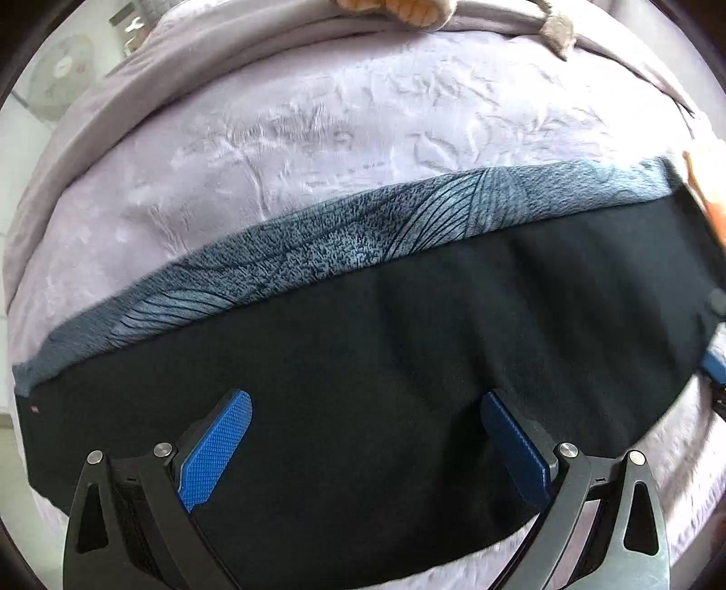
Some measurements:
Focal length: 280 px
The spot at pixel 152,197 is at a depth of 6.2 inches.
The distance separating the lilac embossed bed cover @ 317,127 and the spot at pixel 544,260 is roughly 6.3 inches.
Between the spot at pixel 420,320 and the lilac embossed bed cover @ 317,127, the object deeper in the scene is the lilac embossed bed cover @ 317,127.
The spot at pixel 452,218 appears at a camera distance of 5.4 inches.
